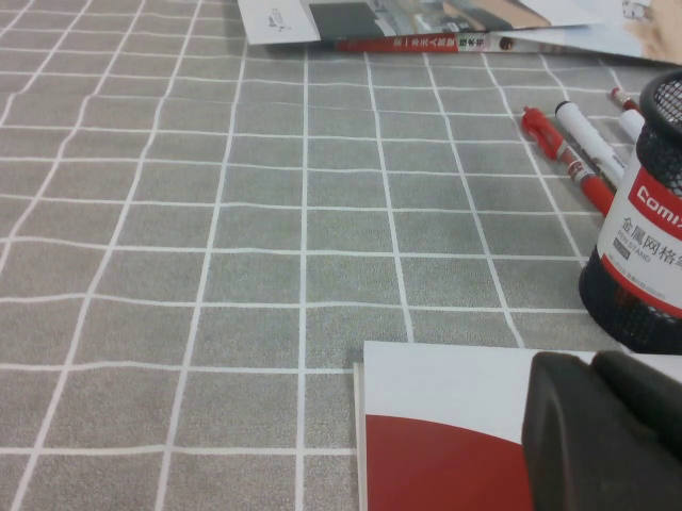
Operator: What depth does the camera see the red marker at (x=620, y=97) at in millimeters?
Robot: Roughly 482 millimeters
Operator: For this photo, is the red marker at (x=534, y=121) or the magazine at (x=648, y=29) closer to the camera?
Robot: The red marker
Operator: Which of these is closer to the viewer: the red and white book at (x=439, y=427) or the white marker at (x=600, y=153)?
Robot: The red and white book
